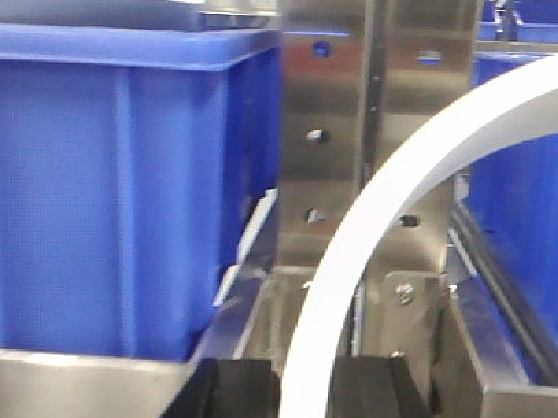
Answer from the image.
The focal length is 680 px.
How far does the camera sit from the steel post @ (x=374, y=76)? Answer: 36.8 cm.
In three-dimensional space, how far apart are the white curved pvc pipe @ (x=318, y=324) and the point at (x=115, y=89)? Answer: 21.1 cm.
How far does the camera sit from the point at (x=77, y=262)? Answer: 32.2 cm.
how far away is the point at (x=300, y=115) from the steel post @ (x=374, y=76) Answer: 4.6 cm.
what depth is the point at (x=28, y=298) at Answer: 32.9 cm.
